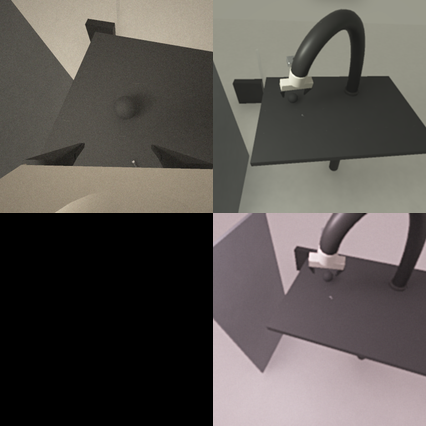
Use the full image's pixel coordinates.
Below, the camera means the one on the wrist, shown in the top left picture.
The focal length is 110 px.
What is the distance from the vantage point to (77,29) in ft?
5.66

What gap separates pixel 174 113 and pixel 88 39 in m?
1.73

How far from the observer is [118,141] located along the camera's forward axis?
26.4cm

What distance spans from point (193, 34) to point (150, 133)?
1.93 meters

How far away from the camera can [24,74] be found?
511 millimetres

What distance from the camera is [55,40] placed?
1707mm

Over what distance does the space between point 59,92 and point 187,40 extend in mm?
1747

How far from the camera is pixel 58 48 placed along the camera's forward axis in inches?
65.16

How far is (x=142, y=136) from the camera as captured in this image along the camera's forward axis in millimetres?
260

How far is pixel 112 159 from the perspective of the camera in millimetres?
254

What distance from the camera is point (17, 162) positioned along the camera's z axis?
58.9 cm

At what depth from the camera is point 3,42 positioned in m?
0.42

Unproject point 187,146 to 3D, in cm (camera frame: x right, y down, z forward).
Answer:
(18.7, 9.5, 23.7)

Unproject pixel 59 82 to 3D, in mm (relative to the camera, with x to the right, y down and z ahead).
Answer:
(-288, -149, 728)

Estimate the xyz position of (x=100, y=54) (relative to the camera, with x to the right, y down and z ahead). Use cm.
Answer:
(-1.5, -16.4, 35.4)

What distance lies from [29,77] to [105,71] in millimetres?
397
